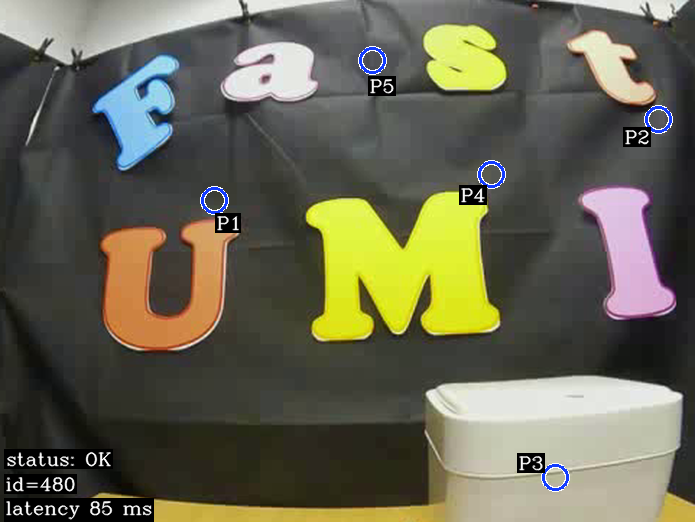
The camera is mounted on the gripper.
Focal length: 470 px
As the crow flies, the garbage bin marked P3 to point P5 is 99 centimetres.
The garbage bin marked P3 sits 24 centimetres from the camera.
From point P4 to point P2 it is 48 centimetres.
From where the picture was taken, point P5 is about 97 centimetres away.
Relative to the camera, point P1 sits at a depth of 87 centimetres.
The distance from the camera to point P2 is 84 centimetres.
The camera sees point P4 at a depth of 86 centimetres.
